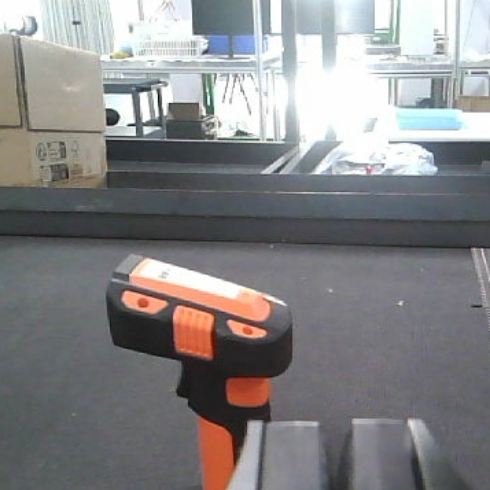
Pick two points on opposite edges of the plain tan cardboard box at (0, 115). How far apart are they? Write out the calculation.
Actual size: about 22.2 cm
Endpoints: (0, 35), (0, 184)
Size in pixels = 184 - 35 = 149 px
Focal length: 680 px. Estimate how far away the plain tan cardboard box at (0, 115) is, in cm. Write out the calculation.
Distance from the camera = focal length * actual size / size in pixels = 680 * 22.2 / 149 = 101.3 cm
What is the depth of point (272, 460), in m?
0.106
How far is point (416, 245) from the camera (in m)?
0.996
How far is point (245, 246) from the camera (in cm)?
101.2
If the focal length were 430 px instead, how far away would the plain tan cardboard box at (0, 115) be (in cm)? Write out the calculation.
Distance from the camera = focal length * actual size / size in pixels = 430 * 22.2 / 149 = 64.1 cm
